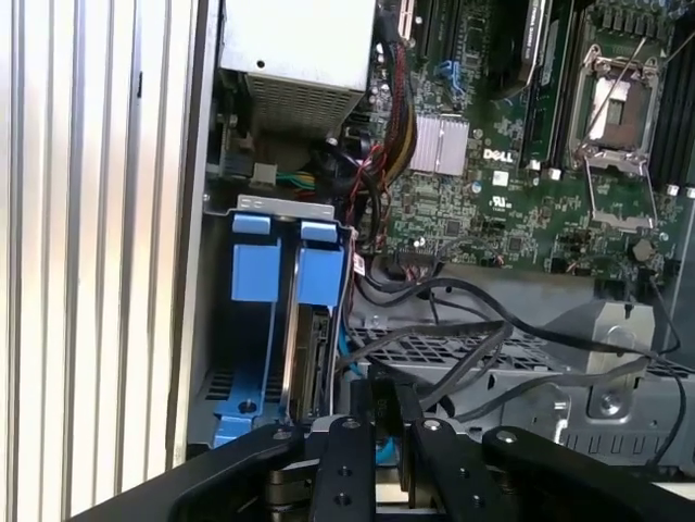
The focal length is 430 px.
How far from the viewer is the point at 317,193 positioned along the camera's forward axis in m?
0.279

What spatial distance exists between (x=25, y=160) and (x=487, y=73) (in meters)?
0.358

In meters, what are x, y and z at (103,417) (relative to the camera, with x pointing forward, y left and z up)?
(0.349, 0.199, -0.123)

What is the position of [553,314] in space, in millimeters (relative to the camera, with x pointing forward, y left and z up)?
(391, -189, -44)

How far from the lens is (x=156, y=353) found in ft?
1.147

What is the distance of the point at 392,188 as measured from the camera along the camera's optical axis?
0.339 meters

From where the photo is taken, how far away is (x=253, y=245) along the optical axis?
0.198 m

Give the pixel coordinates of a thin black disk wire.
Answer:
(487, 346)

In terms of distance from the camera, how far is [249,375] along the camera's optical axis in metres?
0.290

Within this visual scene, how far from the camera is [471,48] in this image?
335mm

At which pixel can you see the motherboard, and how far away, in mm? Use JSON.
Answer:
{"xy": [512, 162], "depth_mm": 353}

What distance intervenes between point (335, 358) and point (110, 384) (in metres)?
0.229

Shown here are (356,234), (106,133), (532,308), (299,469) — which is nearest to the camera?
(299,469)

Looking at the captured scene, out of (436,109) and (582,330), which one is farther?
(436,109)

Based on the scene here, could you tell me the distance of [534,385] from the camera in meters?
0.262

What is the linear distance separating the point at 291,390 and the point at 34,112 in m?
0.285

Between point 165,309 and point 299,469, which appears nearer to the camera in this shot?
point 299,469

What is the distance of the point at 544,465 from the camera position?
8.7 cm

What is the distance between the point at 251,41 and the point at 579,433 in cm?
32.1
